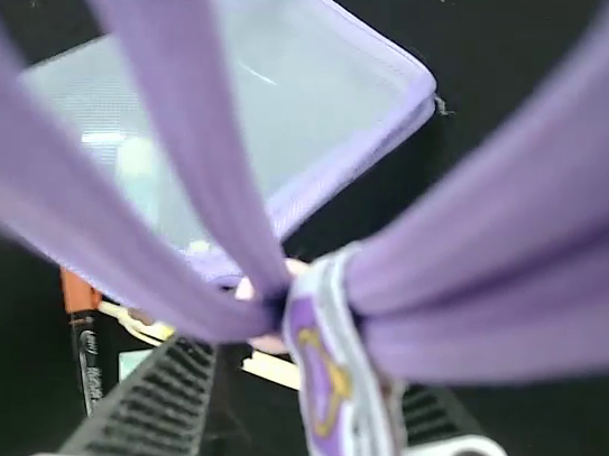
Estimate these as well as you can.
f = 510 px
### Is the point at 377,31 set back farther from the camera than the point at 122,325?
yes

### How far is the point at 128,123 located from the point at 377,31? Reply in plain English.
The 3D distance between the point at 128,123 and the point at 377,31 comes to 15.5 centimetres.

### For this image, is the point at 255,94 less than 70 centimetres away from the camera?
yes

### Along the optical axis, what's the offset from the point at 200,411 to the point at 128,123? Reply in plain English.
From the camera, the point at 128,123 is more distant than the point at 200,411 by 16.6 centimetres.

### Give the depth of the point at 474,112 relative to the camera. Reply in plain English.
The point at 474,112 appears at a camera distance of 30.2 centimetres.

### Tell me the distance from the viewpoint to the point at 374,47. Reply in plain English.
Seen from the camera, the point at 374,47 lies at a depth of 29.2 centimetres.

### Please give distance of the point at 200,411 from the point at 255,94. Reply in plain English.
A straight line from the point at 200,411 to the point at 255,94 would be 22.1 centimetres long.

